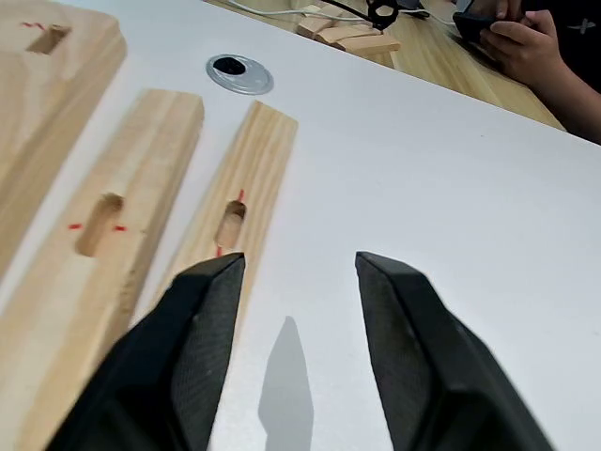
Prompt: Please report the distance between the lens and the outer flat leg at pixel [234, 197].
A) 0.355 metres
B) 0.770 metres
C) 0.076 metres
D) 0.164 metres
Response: D

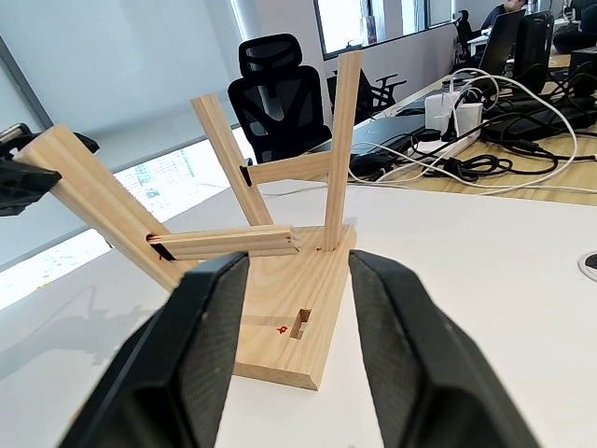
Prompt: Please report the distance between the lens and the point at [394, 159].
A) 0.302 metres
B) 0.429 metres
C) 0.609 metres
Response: C

